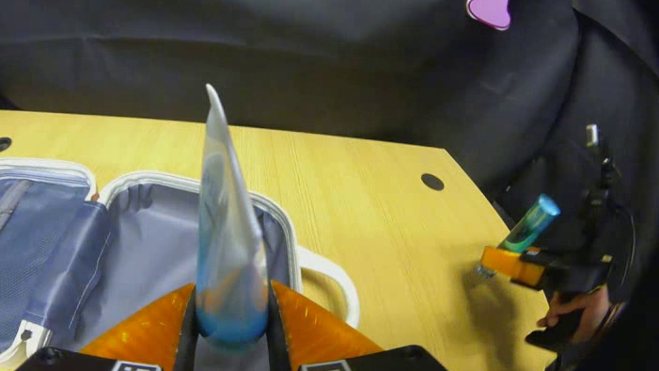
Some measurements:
From the lens, the point at (117, 168) is about 348 mm away.
In this image, the depth of the point at (258, 37) is roughly 409 mm.
The point at (370, 179) and the point at (73, 282) sit about 463 mm from each other.
The straight-line distance between the point at (258, 37) and the point at (73, 129) is 381 mm.
